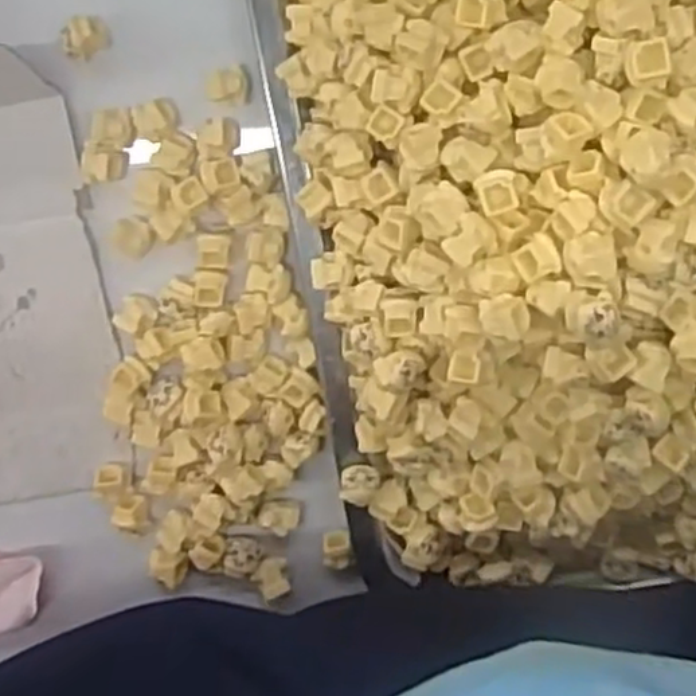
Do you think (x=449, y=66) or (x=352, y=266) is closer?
(x=449, y=66)

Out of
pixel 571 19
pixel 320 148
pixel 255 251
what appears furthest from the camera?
pixel 255 251

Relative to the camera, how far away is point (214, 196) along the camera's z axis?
13.39 inches

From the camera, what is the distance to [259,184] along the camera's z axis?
339 millimetres

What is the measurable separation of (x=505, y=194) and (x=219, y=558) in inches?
7.57

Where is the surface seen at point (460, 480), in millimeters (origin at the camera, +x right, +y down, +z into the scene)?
(41, 47, 341)

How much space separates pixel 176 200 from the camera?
341 millimetres

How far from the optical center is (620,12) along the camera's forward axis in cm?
25.3

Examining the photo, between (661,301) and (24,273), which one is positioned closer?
(661,301)

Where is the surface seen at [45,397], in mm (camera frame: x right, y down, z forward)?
(-119, 18, 371)

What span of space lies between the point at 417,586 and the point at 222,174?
0.176 meters

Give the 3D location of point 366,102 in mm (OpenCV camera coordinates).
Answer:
(6, -79, 289)

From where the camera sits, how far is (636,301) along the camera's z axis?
0.890 feet

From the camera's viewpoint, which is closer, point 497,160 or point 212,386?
point 497,160

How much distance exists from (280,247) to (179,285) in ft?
0.136

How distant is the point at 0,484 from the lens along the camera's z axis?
0.380 metres

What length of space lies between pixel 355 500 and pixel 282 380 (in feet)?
0.174

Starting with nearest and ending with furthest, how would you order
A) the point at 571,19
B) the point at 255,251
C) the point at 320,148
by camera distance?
1. the point at 571,19
2. the point at 320,148
3. the point at 255,251

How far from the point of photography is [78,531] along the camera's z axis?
387 mm

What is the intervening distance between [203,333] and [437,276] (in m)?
0.102

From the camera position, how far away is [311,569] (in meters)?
0.387

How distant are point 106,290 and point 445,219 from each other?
0.488ft

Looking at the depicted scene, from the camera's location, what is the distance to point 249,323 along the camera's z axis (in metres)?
0.353
